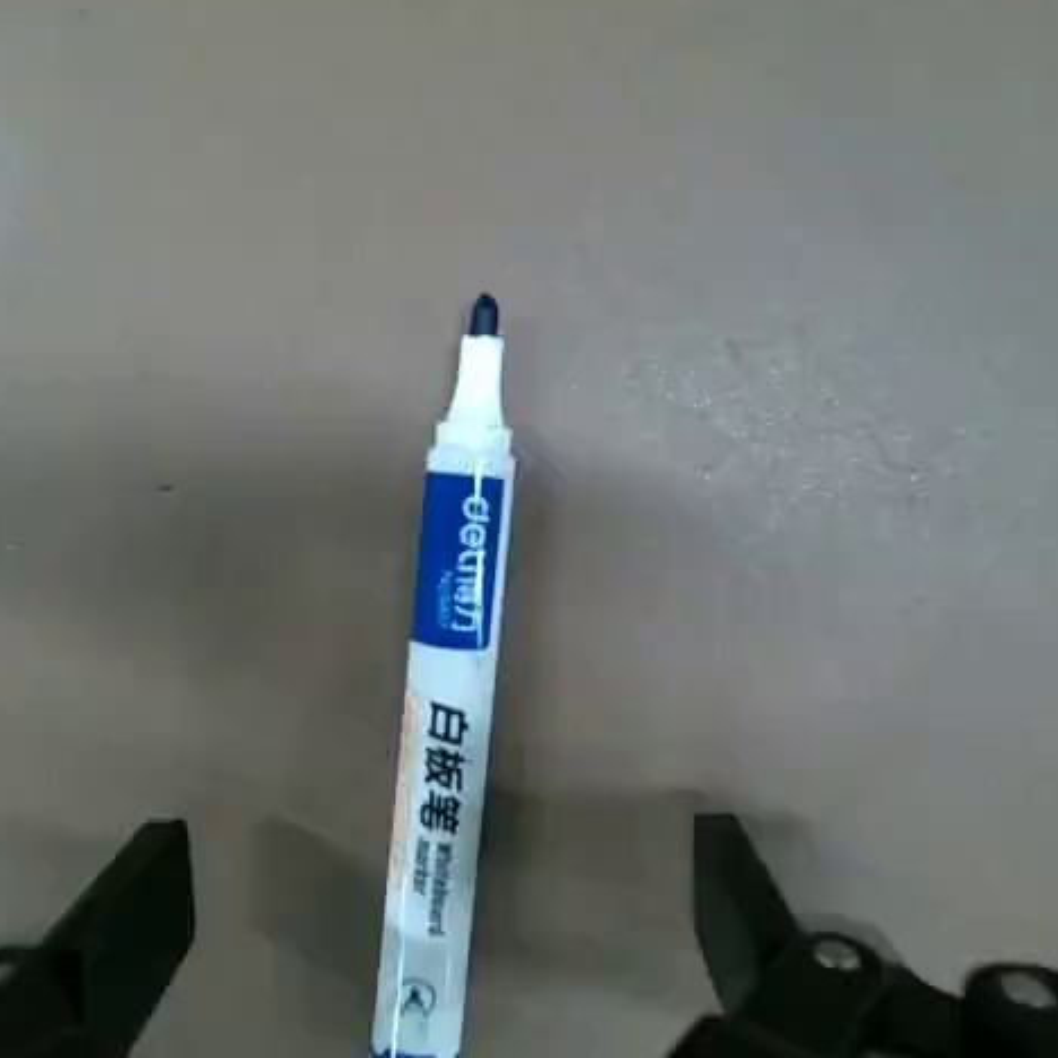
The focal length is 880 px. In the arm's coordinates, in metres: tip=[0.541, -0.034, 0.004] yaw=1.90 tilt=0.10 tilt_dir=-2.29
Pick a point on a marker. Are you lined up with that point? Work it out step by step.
Marker: pixel (451, 677)
Where the gripper would land: (449, 825)
Gap right in the picture ≈ 0.001 m
Gap up in the picture ≈ 0.029 m
Picture right, in the arm's axes = (cos(yaw), sin(yaw)) = (cos(1.90), sin(1.90)) = (-0.323, 0.946)
Picture up, in the arm's axes = (-sin(yaw), cos(yaw)) = (-0.946, -0.323)
Move = gap right * picture right + gap up * picture up = 0.001 * (-0.323, 0.946) + 0.029 * (-0.946, -0.323) = (-0.028, -0.008) m
New position = tip + move = (0.541, -0.034) + (-0.028, -0.008) = (0.513, -0.042) m
Distance to move = sqrt((-0.028)^2 + (-0.008)^2) = 0.029 m
Lined up (within 0.02 m)? 0.029 >= 0.02, so no
